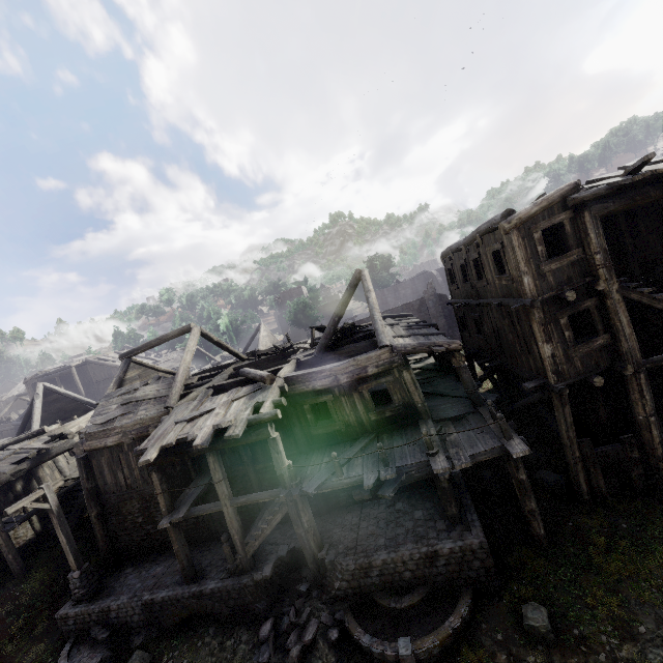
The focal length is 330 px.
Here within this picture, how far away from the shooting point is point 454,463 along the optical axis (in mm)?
9820

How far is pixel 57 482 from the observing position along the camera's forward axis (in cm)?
2003

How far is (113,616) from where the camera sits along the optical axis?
1206 cm

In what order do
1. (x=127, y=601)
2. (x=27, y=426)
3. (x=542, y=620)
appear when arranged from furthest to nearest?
(x=27, y=426) → (x=127, y=601) → (x=542, y=620)

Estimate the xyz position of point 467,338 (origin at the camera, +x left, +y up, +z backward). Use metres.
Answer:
(-7.72, -0.38, -18.80)

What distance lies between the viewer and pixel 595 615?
8227 millimetres

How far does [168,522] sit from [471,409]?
1135 cm

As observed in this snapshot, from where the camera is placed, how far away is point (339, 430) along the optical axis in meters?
12.9

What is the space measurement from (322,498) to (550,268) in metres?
11.5

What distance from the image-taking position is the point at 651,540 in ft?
30.8

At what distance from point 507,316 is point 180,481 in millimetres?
14689

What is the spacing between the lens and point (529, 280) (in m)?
10.5

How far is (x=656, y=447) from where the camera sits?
10.2 m

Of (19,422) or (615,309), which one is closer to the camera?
(615,309)

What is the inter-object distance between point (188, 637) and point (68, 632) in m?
5.32

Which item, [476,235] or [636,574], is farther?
[476,235]

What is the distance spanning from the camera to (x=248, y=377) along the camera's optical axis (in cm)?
1482

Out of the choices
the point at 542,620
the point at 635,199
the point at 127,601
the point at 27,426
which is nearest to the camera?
the point at 542,620

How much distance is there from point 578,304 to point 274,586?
1378 cm

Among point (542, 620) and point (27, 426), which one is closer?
point (542, 620)

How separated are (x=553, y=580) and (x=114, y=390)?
19.2 m

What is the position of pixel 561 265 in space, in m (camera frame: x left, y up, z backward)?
(-7.25, 2.07, -10.43)

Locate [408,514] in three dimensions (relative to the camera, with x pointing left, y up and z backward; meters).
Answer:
(-2.70, -6.39, -11.58)
